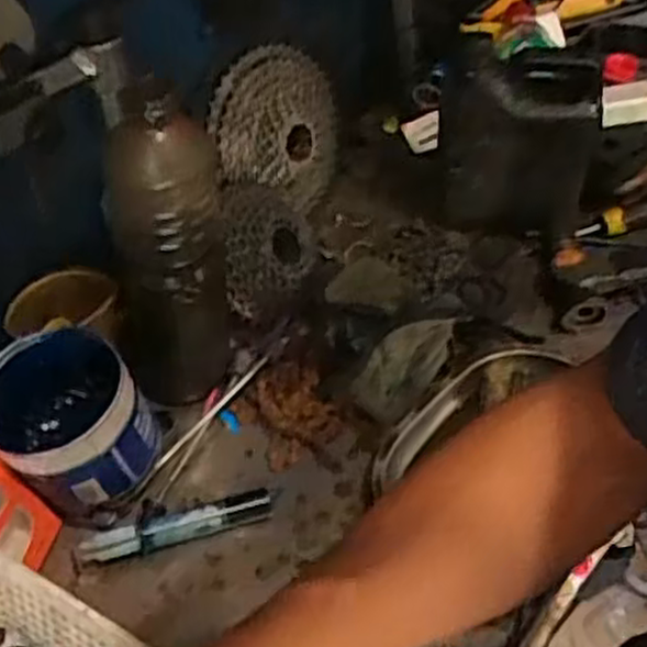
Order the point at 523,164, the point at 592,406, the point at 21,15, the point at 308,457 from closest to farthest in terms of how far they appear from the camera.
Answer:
the point at 592,406, the point at 21,15, the point at 308,457, the point at 523,164

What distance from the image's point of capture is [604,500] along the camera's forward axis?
407 millimetres

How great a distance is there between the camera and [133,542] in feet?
1.927

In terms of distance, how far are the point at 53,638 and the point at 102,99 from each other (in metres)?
0.354

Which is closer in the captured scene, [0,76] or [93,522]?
[0,76]

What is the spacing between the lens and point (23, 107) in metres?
0.521

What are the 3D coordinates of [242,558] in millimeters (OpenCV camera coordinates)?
(-58, 167, 600)

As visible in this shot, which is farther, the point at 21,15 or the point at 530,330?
the point at 530,330

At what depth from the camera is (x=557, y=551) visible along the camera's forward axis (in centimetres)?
40.5

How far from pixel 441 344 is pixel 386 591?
0.339 meters

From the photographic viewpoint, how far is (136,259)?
658mm

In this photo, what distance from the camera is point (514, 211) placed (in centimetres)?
82.0

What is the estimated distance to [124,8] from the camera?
2.037 feet

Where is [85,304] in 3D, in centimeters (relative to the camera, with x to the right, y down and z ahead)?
(-18.3, -1.4, 64.6)

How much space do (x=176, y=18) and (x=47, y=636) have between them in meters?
0.446

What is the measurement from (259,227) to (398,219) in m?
0.184

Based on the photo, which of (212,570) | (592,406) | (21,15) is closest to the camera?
(592,406)

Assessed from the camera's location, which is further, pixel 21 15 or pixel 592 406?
pixel 21 15

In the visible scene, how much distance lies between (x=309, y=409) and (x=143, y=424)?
0.147 metres

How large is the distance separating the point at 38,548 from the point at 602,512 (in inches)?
14.80

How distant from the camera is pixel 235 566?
1.957 feet

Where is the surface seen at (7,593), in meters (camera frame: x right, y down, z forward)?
(-0.195, 0.167, 0.518)

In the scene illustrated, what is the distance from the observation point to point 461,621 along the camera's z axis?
39.2cm
